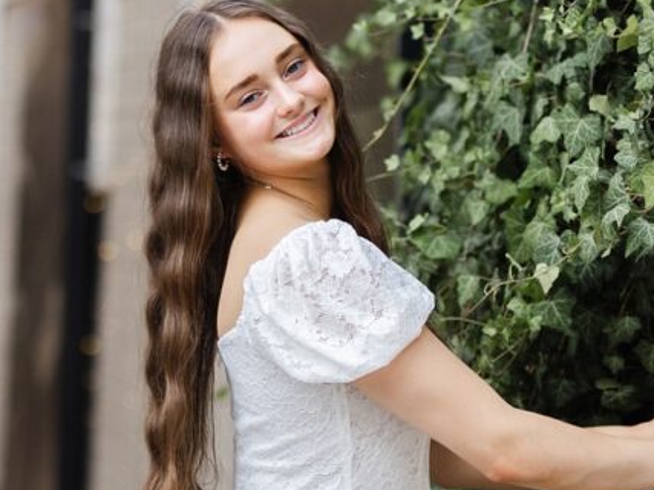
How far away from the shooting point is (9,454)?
25.0 ft

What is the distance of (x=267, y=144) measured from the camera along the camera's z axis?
2491mm

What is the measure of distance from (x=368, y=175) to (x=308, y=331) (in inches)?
52.8

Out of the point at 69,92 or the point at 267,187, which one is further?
the point at 69,92

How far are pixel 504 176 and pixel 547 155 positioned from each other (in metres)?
0.24

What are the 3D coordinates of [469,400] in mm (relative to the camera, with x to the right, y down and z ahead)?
(164, 180, 2377)

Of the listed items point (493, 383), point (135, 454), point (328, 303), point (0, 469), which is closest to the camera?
point (328, 303)

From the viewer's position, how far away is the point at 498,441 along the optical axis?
2.36 m

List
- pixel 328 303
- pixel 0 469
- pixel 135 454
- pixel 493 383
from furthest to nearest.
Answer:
pixel 0 469 → pixel 135 454 → pixel 493 383 → pixel 328 303

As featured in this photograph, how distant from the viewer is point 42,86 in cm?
713

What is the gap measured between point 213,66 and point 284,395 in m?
0.41

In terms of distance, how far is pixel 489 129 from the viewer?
302 centimetres

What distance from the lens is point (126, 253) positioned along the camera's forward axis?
630 cm

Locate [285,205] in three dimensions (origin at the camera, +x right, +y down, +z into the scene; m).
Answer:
(-0.05, -0.05, 2.53)

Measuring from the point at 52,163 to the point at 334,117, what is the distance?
4429 mm

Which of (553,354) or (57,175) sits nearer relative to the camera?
(553,354)

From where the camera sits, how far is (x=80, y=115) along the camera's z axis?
667 centimetres

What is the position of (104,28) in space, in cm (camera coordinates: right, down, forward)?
(-74, -72, 693)

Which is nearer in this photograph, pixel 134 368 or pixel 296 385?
pixel 296 385

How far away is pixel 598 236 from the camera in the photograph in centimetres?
258

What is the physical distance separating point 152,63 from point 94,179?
3907 mm

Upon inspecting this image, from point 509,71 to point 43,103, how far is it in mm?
4369

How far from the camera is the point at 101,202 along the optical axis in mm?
6691
